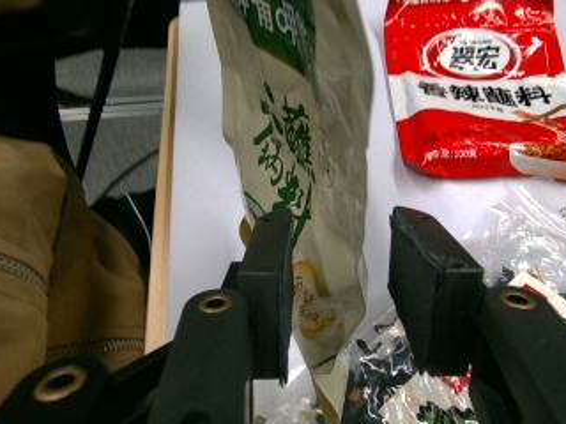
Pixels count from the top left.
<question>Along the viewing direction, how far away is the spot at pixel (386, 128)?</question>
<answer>30 cm</answer>
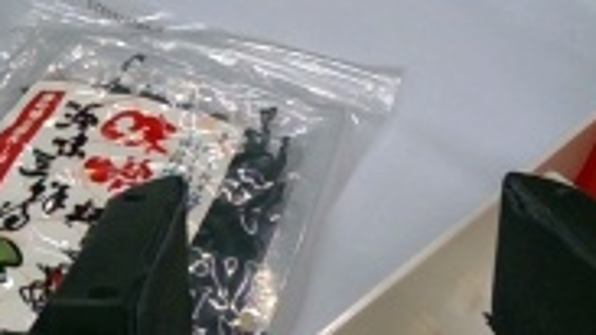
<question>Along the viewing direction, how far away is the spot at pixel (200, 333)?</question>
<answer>24 cm</answer>
